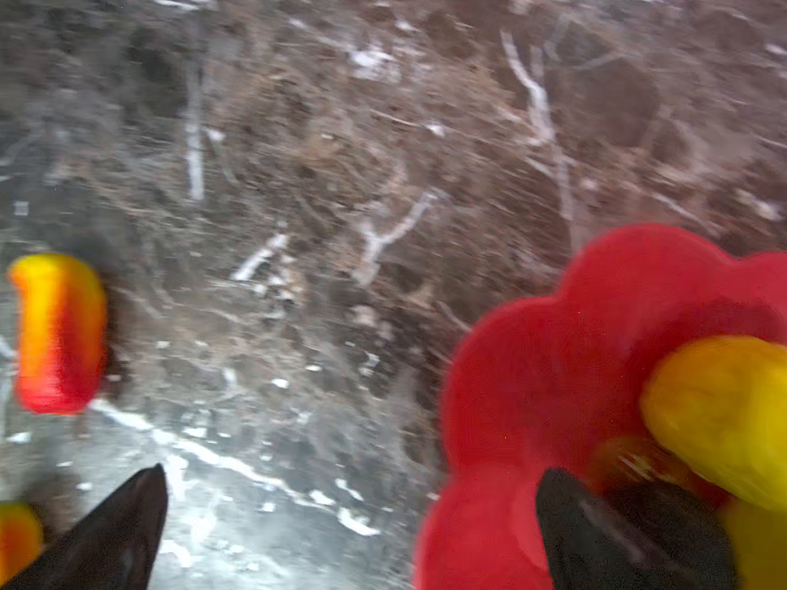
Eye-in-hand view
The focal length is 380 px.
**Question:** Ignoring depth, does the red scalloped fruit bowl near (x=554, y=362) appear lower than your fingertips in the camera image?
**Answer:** no

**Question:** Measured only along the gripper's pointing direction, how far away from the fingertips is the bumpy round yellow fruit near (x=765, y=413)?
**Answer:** 4.8 cm

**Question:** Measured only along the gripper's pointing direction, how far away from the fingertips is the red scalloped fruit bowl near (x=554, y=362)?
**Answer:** 9.9 cm

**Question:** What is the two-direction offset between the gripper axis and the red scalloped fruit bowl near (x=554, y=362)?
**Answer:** 11.2 cm right / 4.7 cm down

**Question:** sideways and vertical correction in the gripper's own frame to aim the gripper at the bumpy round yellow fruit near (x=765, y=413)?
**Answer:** 16.9 cm right / 3.0 cm down

